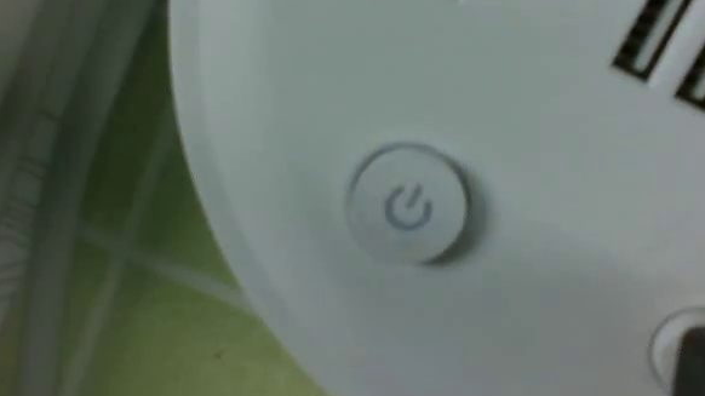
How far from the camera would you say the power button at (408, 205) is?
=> 148mm
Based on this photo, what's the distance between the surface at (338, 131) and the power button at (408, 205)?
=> 14mm
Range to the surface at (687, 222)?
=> 147mm
